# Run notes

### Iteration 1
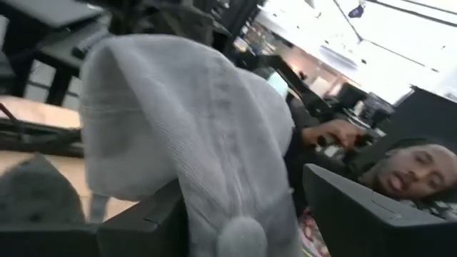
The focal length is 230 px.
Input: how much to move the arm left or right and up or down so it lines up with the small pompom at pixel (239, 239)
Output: Adjust 0.7 cm left and 0.1 cm down.

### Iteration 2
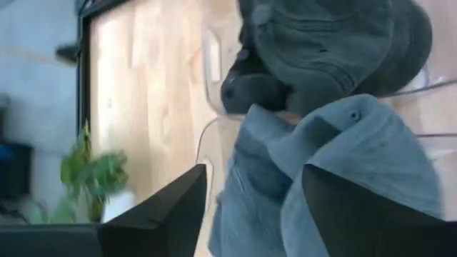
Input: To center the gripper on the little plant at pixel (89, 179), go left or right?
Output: From what I can see, left.
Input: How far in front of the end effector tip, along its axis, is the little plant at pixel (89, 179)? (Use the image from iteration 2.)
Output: 20.6 cm from the fingertips.
